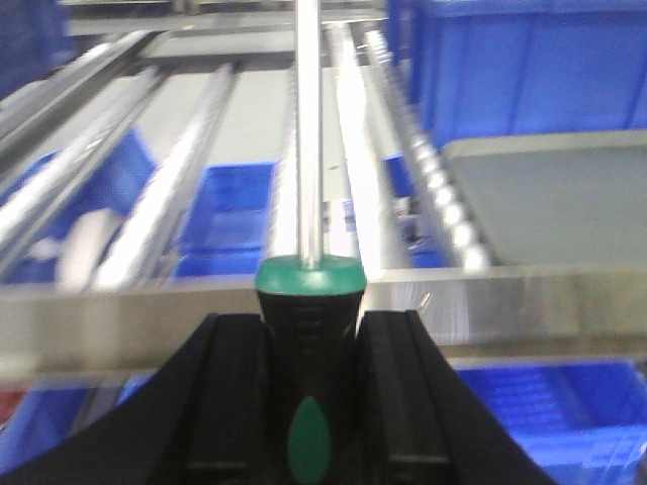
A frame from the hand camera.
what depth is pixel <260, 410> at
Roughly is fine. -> From the lens, pixel <260, 410> is about 3 inches away.
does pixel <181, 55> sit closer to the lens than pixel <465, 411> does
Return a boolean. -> False
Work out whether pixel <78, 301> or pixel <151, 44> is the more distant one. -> Between pixel <78, 301> and pixel <151, 44>, the one lying at greater depth is pixel <151, 44>.
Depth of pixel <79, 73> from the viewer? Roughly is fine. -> Relative to the camera, pixel <79, 73> sits at a depth of 36 inches.
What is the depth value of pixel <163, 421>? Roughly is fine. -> Pixel <163, 421> sits 3 inches from the camera.
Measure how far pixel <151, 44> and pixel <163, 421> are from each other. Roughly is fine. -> Measured point to point, pixel <151, 44> and pixel <163, 421> are 45 inches apart.
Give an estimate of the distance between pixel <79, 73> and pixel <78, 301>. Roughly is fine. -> Pixel <79, 73> and pixel <78, 301> sit about 27 inches from each other.
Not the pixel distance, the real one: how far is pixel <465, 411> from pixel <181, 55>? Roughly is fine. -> Between pixel <465, 411> and pixel <181, 55>, the distance is 41 inches.
